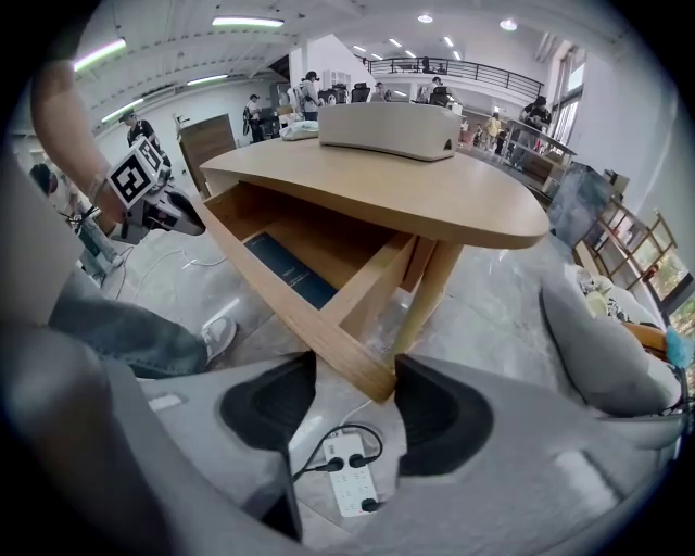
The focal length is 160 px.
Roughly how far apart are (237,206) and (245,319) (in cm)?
42.0

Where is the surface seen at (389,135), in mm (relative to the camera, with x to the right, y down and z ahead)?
(60, -221, 217)

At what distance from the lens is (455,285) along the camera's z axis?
63.2 centimetres

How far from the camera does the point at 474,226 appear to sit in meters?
0.10

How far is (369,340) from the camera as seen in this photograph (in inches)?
19.11

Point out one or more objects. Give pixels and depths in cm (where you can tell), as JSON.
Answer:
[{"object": "white box", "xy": [386, 128], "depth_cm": 21.3}, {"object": "white power strip", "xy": [351, 476]}, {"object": "book", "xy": [290, 274]}]

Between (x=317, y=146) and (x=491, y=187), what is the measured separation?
351mm

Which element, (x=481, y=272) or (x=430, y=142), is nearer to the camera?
(x=430, y=142)

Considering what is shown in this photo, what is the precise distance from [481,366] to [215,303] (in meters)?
1.02

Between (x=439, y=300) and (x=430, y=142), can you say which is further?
(x=439, y=300)

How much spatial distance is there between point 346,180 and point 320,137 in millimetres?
276

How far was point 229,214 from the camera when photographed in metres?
0.28

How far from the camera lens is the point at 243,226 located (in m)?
0.22

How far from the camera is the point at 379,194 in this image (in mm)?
121

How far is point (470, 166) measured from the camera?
0.24m

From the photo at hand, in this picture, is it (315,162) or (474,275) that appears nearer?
(315,162)

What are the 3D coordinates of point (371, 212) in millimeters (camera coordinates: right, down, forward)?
(14, -43, 113)

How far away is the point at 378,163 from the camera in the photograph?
0.19 m
